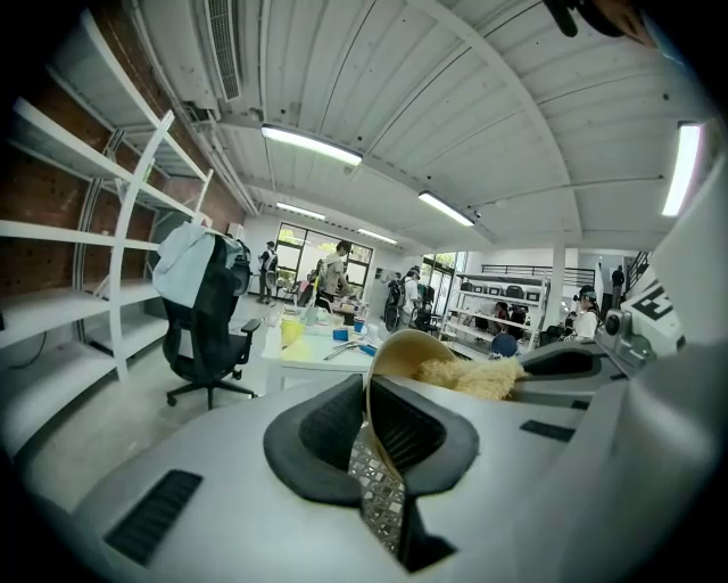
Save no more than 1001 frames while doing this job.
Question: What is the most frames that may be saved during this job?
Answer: 1001 frames

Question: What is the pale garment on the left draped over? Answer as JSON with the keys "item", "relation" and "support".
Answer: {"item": "pale garment", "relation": "on", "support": "office chair"}

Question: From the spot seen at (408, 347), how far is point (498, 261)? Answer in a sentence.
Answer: In the real scene, the spot seen at (408, 347) and point (498, 261) are separated by 24.9 feet, point to point.

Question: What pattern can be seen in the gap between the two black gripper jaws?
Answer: There is a lattice pattern of crossing lines there.

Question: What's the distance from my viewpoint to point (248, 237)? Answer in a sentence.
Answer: The picture puts point (248, 237) at a depth of 14.0 feet.

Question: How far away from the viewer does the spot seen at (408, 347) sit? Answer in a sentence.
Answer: The distance from the camera to the spot seen at (408, 347) comes out to 0.5 feet.

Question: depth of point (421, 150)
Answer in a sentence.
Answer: The picture puts point (421, 150) at a depth of 5.9 feet.

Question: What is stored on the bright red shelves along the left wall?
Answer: The shelves along the left wall are white, not red, and they look mostly empty.

